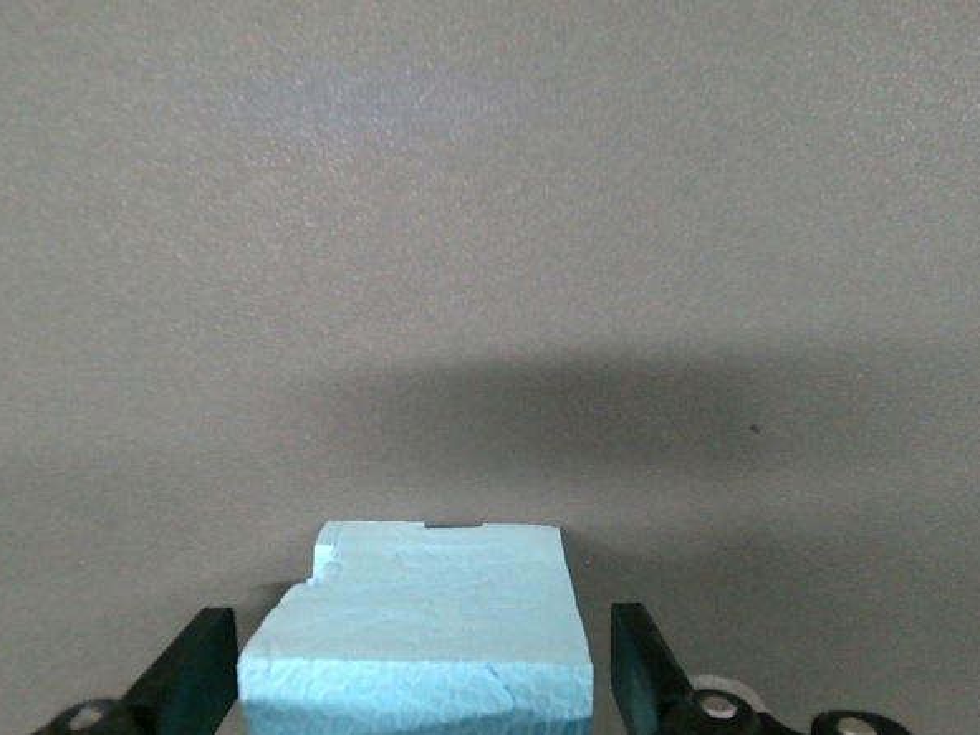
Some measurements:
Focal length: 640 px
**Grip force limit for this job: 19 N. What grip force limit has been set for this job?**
19 N

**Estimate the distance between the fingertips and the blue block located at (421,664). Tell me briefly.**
64 mm in a straight line.

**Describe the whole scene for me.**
A light blue foam-like block with a chipped edge sits at the bottom of the view, between two dark gripper fingers. Behind it is a plain grey surface with soft shadows and a tiny dark speck. Nothing else is lying on the surface.

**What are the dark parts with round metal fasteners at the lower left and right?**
The gripper's fingers

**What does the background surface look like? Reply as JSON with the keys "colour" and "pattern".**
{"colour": "grey", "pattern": "plain, finely speckled"}

